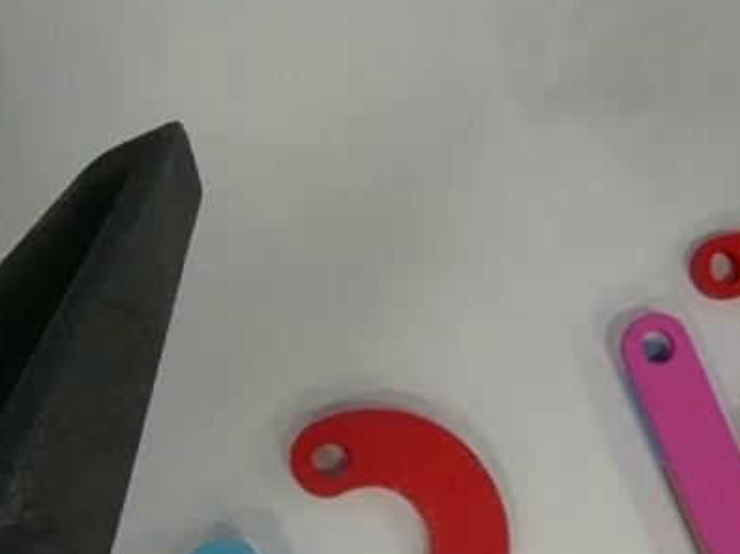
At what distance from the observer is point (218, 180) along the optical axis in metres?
0.333

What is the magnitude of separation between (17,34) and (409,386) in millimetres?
139

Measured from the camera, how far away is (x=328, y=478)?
0.316 m

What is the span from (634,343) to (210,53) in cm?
14.0

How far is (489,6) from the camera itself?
1.141ft

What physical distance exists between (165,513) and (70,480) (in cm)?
22.5

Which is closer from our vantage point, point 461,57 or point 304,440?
point 304,440

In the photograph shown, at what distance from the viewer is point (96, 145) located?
331mm

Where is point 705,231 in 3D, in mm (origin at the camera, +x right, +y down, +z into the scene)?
(98, -13, 342)

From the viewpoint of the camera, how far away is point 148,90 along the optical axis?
33.6 centimetres

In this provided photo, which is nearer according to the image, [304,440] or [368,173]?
[304,440]

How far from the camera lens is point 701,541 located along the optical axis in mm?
327

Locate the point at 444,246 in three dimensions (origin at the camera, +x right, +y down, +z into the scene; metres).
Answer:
(0.022, -0.009, 0.335)

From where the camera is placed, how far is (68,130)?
333 mm

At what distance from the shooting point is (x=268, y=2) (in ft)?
1.124

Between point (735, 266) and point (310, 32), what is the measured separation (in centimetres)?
13.8

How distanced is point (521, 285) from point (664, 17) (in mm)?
94

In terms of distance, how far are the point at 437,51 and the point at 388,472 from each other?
118mm

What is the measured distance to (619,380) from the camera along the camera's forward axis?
0.333 meters

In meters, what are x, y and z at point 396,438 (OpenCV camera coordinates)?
(0.008, 0.042, 0.319)
